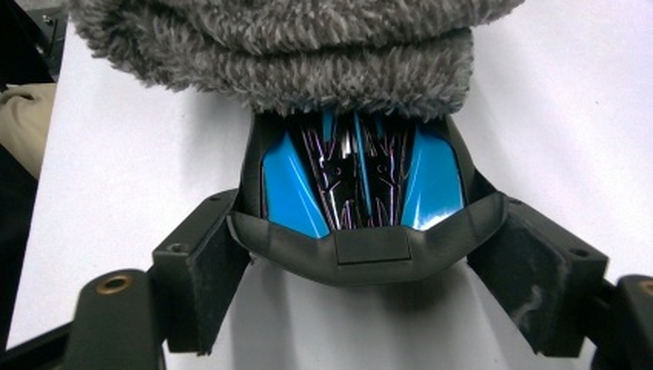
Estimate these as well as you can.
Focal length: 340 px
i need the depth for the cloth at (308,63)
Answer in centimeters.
8.2 cm
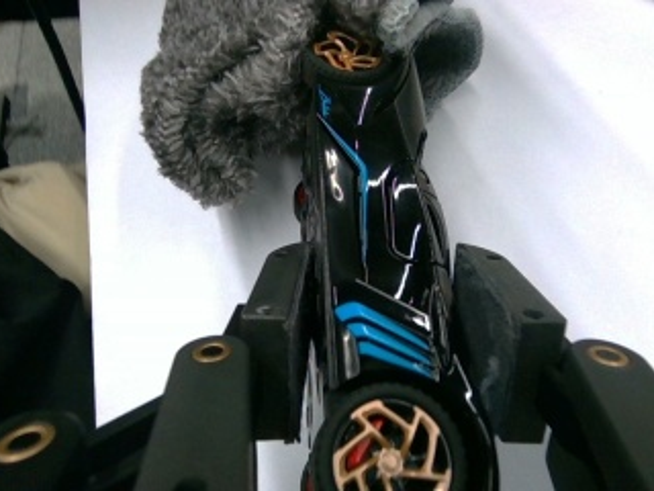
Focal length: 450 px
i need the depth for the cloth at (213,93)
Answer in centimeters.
12.0 cm
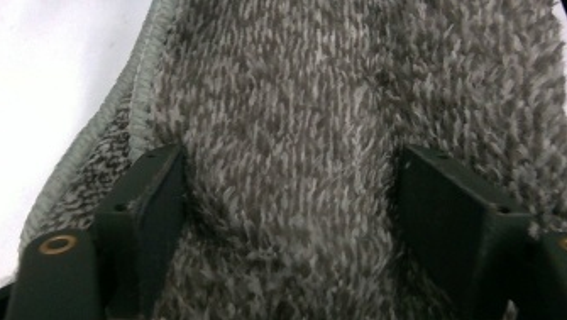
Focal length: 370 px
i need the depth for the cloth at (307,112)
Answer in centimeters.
9.7 cm
